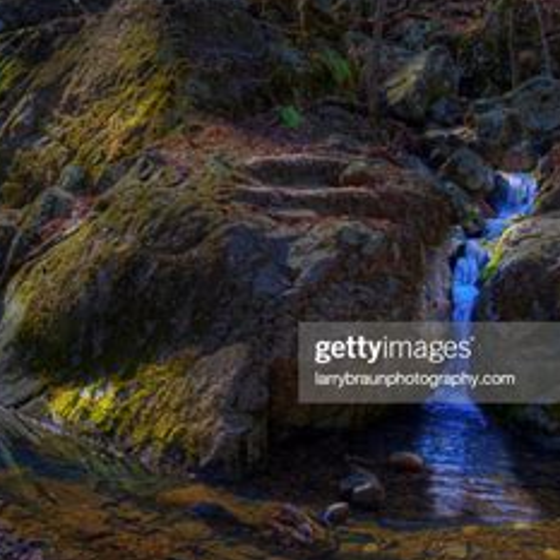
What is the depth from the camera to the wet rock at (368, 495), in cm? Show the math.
Edges: (348, 495), (385, 495)
Actual span parallel to the image plane ≈ 28.0 cm
Span in the image = 385 − 348 = 37 px
Focal length ≈ 860 px
Distance = focal length × actual span / span in the image = 860 × 28.0 / 37 = 650.8 cm
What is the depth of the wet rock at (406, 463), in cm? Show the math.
Edges: (387, 459), (425, 463)
Actual span parallel to the image plane ≈ 32.0 cm
Span in the image = √((425 − 387)² + (463 − 459)²) = 38 px
Distance = focal length × actual span / span in the image = 860 × 32.0 / 38 = 724.2 cm
